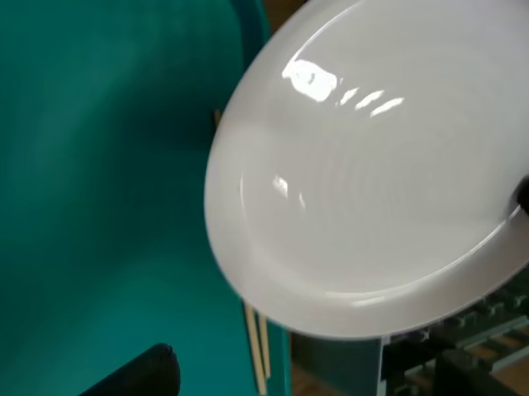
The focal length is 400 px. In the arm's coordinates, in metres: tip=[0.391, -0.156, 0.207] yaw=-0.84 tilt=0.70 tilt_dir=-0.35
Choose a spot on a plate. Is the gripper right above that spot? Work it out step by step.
Plate: at (413, 100)
Where the gripper would land: (112, 235)
Offset right in the image ≈ 0.089 m
Offset up in the image ≈ 0.075 m
Image right, in the arm's axes = (cos(yaw), sin(yaw)) = (cos(-0.84), sin(-0.84)) = (0.667, -0.745)
Image up, in the arm's axes = (-sin(yaw), cos(yaw)) = (0.745, 0.667)
Move = offset right · image right + offset up · image up = 0.089 · (0.667, -0.745) + 0.075 · (0.745, 0.667) = (0.115, -0.016) m
Target = tip + move = (0.391, -0.156) + (0.115, -0.016) = (0.506, -0.172) m
Distance to move = √(0.115² + (-0.016)²) = 0.116 m
Lined up (within 0.02 m)? 0.116 ≥ 0.02, so no
